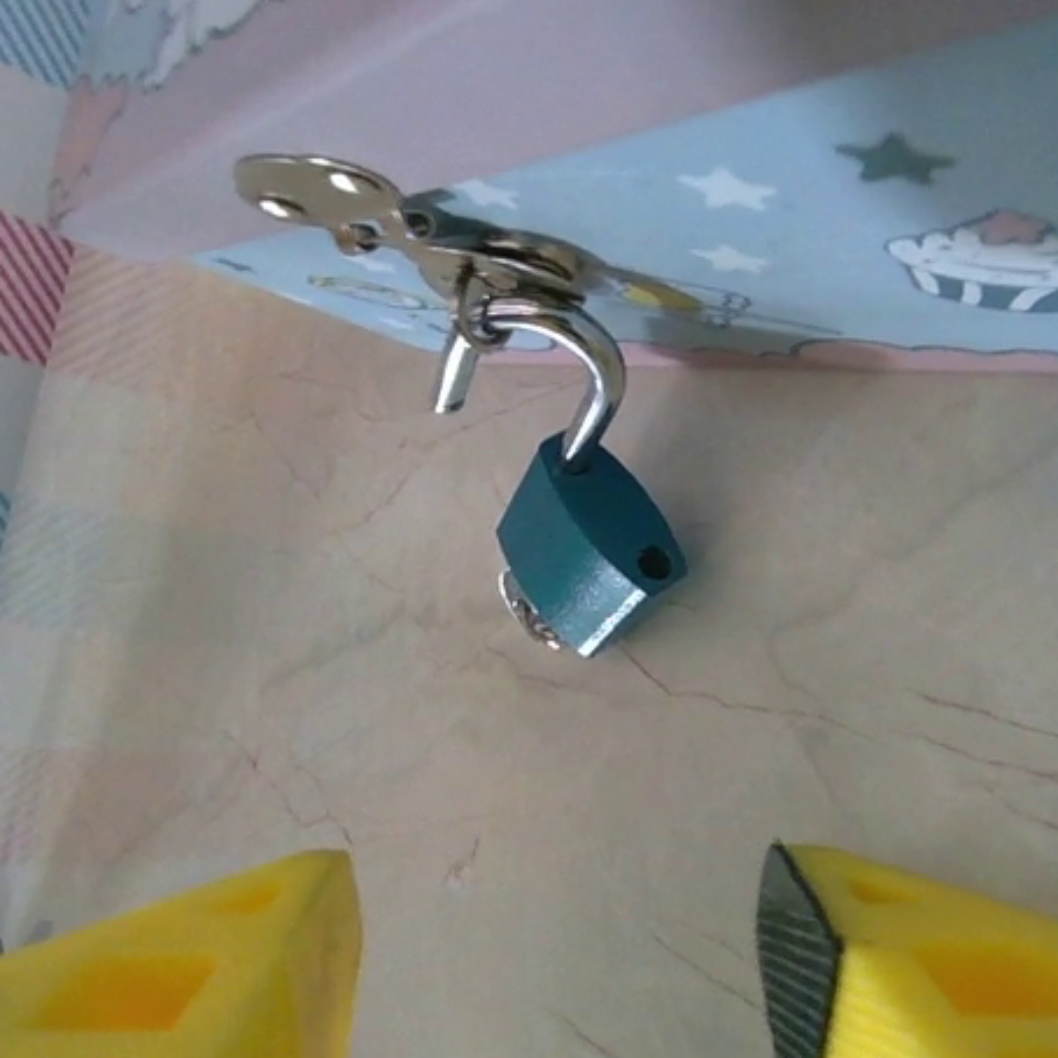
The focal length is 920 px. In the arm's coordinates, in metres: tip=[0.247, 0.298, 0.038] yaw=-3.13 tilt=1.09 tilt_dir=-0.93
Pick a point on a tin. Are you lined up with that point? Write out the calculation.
Tin: at (930, 248)
Where the gripper would land, going straight down: (739, 891)
Gap right in the picture ≈ 0.049 m
Gap up in the picture ≈ 0.049 m
Picture right, in the arm's axes = (cos(yaw), sin(yaw)) = (cos(-3.13), sin(-3.13)) = (-1.000, -0.012)
Picture up, in the arm's axes = (-sin(yaw), cos(yaw)) = (0.012, -1.000)
Move = gap right * picture right + gap up * picture up = 0.049 * (-1.000, -0.012) + 0.049 * (0.012, -1.000) = (-0.048, -0.050) m
New position = tip + move = (0.247, 0.298) + (-0.048, -0.050) = (0.199, 0.248) m
Distance to move = sqrt((-0.048)^2 + (-0.050)^2) = 0.069 m
Lined up (within 0.02 m)? 0.069 >= 0.02, so no
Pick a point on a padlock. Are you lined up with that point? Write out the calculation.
Padlock: at (586, 551)
Where the gripper would land, going straight down: (739, 891)
Gap right in the picture ≈ -0.005 m
Gap up in the picture ≈ 0.040 m
Picture right, in the arm's axes = (cos(yaw), sin(yaw)) = (cos(-3.13), sin(-3.13)) = (-1.000, -0.012)
Picture up, in the arm's axes = (-sin(yaw), cos(yaw)) = (0.012, -1.000)
Move = gap right * picture right + gap up * picture up = -0.005 * (-1.000, -0.012) + 0.040 * (0.012, -1.000) = (0.005, -0.040) m
New position = tip + move = (0.247, 0.298) + (0.005, -0.040) = (0.252, 0.258) m
Distance to move = sqrt(0.005^2 + (-0.040)^2) = 0.040 m
Lined up (within 0.02 m)? 0.040 >= 0.02, so no
